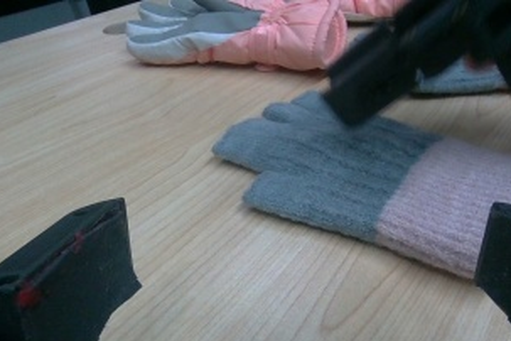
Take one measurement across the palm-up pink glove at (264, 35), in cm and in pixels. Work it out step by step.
Physical size ≈ 19.9 cm
Endpoints: (127, 35), (344, 35)
Apparent size = 344 - 127 = 217 px
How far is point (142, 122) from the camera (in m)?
0.26
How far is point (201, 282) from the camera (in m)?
0.15
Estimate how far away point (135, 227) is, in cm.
17.9
